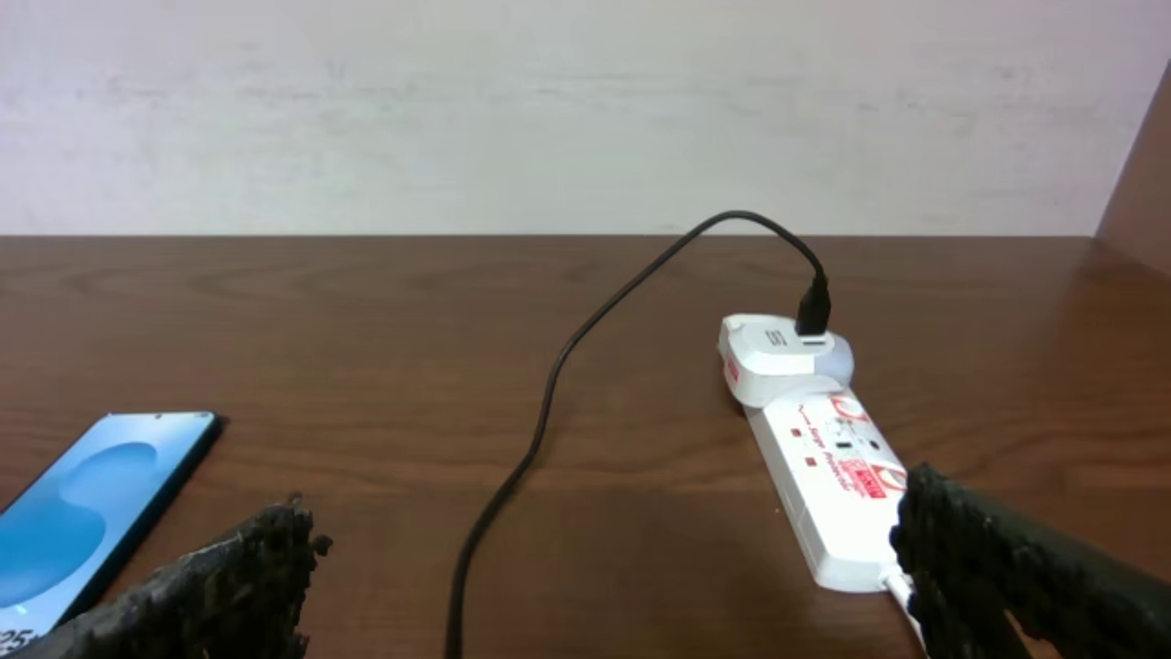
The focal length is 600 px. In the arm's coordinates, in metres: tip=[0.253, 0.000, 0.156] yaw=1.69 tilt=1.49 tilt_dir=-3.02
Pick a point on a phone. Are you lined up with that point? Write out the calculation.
Phone: pixel (79, 520)
Spot straight below the gripper: below the picture
Offset right in the picture ≈ -0.245 m
Offset up in the picture ≈ 0.139 m
Picture right, in the arm's axes = (cos(yaw), sin(yaw)) = (cos(1.69), sin(1.69)) = (-0.119, 0.993)
Picture up, in the arm's axes = (-sin(yaw), cos(yaw)) = (-0.993, -0.119)
Move = offset right × picture right + offset up × picture up = -0.245 × (-0.119, 0.993) + 0.139 × (-0.993, -0.119) = (-0.109, -0.260) m
Target = tip + move = (0.253, 0.000) + (-0.109, -0.260) = (0.144, -0.260) m
Distance to move = √((-0.109)² + (-0.260)²) = 0.282 m
Lined up (within 0.02 m)? 0.282 ≥ 0.02, so no
